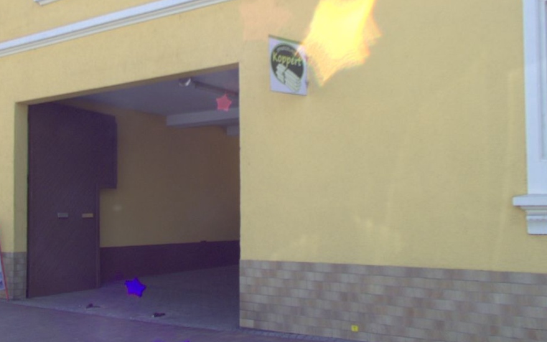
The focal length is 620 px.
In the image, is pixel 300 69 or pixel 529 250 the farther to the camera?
pixel 300 69

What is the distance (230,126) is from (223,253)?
10.6 ft

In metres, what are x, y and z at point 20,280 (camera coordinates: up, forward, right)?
(-1.78, 9.82, -4.21)

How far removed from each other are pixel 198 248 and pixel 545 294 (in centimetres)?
982

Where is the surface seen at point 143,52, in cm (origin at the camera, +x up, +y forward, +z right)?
(163, 862, -184)

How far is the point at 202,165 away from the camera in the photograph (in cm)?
1534

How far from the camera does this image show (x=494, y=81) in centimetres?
651

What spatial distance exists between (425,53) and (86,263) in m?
7.34

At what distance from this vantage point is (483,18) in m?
6.60

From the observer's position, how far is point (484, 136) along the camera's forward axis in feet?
21.5

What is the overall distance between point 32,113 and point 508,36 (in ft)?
24.4

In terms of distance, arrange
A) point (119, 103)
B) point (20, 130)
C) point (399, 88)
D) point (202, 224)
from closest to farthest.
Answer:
point (399, 88) → point (20, 130) → point (119, 103) → point (202, 224)

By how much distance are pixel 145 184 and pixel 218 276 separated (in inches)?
100.0

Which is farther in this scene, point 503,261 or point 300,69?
point 300,69

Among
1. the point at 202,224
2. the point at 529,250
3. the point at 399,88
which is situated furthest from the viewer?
the point at 202,224

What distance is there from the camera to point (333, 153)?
725 cm

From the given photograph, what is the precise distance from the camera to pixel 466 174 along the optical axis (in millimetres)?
6620

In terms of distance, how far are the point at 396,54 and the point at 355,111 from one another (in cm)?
71

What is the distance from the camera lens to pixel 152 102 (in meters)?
12.9

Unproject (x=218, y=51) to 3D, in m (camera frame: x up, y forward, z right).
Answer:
(1.49, 8.03, -0.73)

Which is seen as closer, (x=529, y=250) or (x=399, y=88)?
(x=529, y=250)

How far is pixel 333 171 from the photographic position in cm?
722

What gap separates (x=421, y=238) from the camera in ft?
22.2
